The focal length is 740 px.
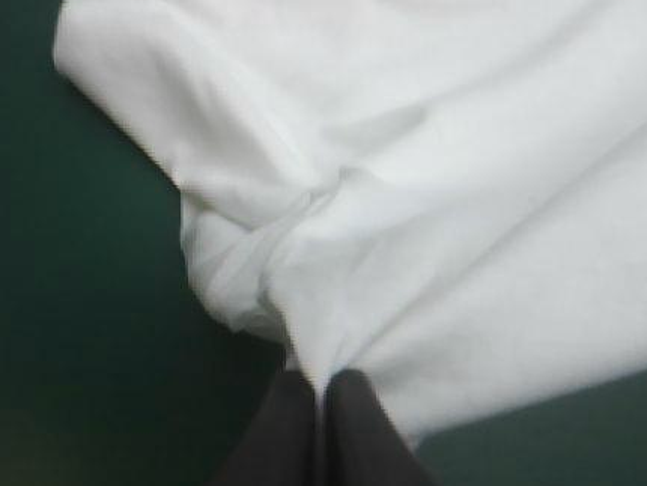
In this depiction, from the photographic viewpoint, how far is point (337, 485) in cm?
9.2

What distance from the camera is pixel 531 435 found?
276 millimetres

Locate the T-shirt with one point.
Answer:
(446,158)

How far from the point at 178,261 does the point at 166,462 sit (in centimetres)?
7.4

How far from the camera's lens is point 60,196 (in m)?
0.288

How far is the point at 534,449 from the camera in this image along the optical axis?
0.275m

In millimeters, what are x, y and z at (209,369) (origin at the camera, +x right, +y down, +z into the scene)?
(-42, 47, 278)

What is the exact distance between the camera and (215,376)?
278 millimetres

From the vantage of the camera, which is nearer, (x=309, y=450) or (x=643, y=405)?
(x=309, y=450)

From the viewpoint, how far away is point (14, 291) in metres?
0.281

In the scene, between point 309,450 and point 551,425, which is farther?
point 551,425

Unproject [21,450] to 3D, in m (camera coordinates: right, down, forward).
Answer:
(-0.109, 0.075, 0.271)

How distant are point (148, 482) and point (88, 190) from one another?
0.367ft

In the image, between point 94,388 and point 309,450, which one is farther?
point 94,388

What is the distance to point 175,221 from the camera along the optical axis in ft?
0.938

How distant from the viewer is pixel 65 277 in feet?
0.927

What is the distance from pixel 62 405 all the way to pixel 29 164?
9.3cm

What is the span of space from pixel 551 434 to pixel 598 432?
0.017 m
